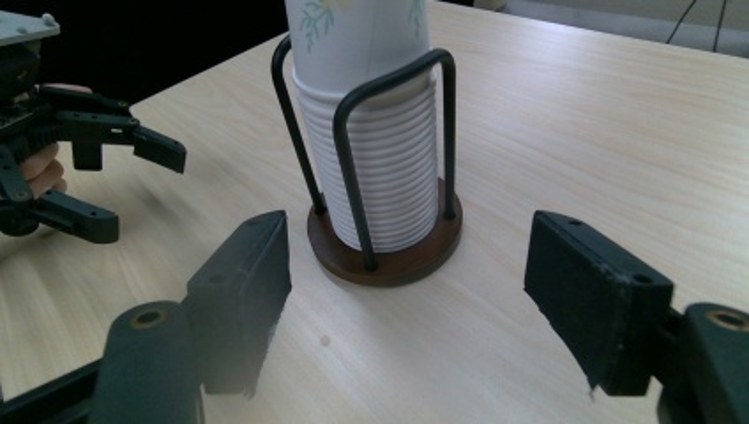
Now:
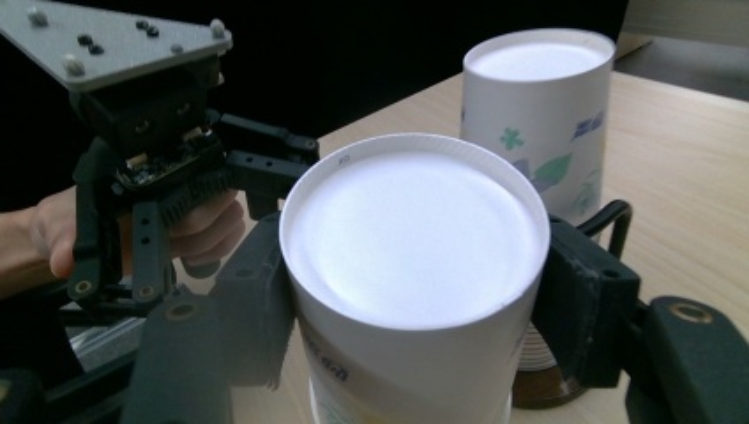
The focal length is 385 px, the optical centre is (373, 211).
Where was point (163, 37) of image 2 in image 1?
moved
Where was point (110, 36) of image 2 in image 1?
out of view
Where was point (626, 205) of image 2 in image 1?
[448, 54]
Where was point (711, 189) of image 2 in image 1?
[540, 91]
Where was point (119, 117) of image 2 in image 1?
out of view
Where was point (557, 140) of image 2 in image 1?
out of view
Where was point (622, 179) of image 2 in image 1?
[472, 90]
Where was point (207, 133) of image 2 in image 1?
moved
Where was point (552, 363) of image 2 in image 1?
[413, 239]
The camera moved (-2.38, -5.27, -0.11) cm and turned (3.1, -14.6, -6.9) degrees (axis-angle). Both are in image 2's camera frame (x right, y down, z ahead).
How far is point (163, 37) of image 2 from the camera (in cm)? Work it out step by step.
Same point in image 1: it moved, so can't triangulate
Depth by eye: about 15.5 cm
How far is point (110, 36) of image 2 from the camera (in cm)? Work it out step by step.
Same point in image 1: out of view, so can't triangulate
Depth by eye: about 15.0 cm
